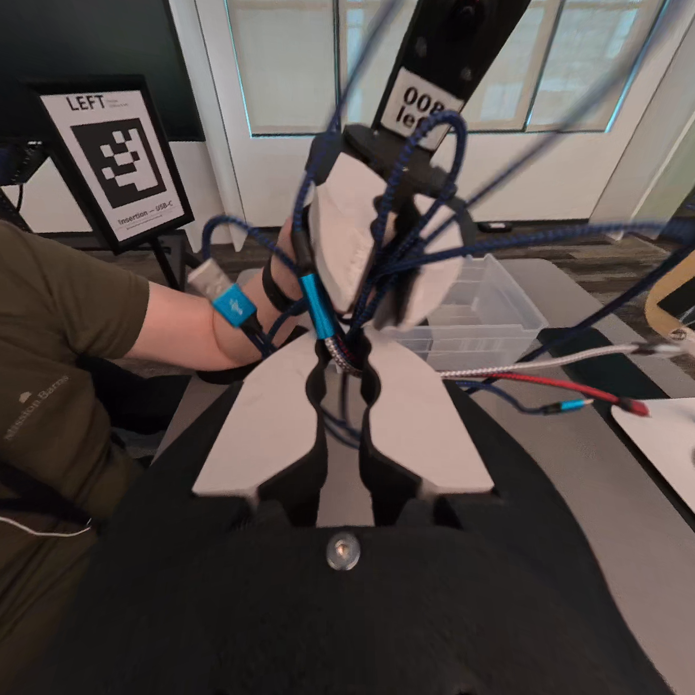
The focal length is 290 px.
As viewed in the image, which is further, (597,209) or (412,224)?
(597,209)

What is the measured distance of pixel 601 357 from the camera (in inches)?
18.55

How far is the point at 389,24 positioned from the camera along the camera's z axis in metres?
2.009

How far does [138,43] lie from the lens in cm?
94.6

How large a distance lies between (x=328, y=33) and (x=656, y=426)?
9.358ft

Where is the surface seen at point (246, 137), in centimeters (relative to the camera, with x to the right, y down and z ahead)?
(-80.1, -166.1, 230.9)

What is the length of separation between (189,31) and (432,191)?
8.706 ft

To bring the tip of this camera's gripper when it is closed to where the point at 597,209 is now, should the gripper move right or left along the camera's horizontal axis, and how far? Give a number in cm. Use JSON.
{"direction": "right", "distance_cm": 240.5}

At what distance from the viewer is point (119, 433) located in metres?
0.593

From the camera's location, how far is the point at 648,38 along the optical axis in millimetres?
2111

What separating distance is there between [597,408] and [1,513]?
0.662 metres

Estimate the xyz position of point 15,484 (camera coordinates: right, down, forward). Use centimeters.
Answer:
(-30.3, 12.5, 26.6)

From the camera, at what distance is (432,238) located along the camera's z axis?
0.122 m

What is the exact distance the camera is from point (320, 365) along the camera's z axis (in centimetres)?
10.5

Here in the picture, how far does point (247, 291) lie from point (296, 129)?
263.4 centimetres

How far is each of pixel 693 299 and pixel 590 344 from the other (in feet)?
0.671

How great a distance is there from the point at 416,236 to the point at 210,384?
1.357ft

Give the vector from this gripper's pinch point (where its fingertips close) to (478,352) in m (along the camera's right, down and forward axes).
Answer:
(0.187, 0.014, 0.269)

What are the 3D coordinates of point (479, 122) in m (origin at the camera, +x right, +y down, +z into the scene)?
(1.093, -1.861, 2.409)

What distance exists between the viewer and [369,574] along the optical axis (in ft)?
0.155

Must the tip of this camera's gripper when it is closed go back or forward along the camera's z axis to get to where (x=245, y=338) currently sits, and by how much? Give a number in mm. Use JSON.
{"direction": "forward", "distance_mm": 227}

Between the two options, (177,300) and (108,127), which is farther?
(108,127)

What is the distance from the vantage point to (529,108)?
236.6 centimetres

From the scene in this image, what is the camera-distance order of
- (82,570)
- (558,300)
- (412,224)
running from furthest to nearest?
(558,300)
(82,570)
(412,224)

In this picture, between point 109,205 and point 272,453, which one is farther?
point 109,205

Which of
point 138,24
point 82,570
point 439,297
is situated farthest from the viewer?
point 138,24

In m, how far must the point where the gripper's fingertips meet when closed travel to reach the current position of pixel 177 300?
0.325
